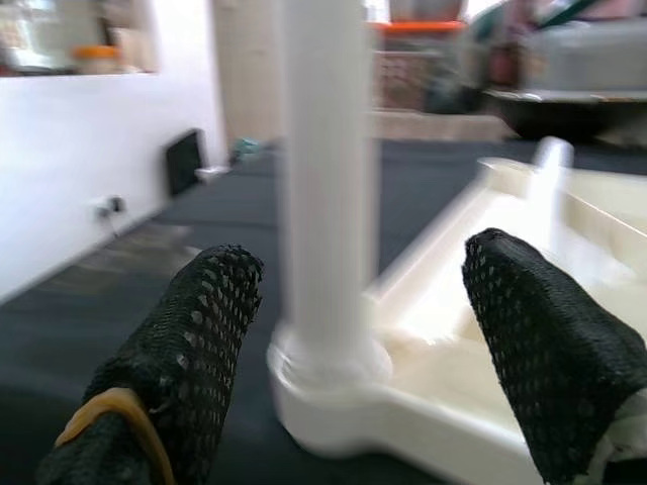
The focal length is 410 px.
For this image, determine the depth of the spot at (106, 297). Measure in cm. Round it. Reply in plain English.
The spot at (106, 297) sits about 30 cm away.
Depth estimate for the spot at (542, 19), please. Measure in cm. Round it. Reply in plain English.
Approximately 96 cm.
Check whether the spot at (412, 452) lies at a greater depth than the spot at (104, 432).
Yep
how far away is the spot at (29, 304) from the camera in this shot
Measure in cm. Round it. Reply in plain English.
Somewhere near 29 cm.
If I'm looking through this camera, how far away is the spot at (201, 342)? Measure in cm. Round it. Reply in plain English.
The camera is 7 cm from the spot at (201, 342).
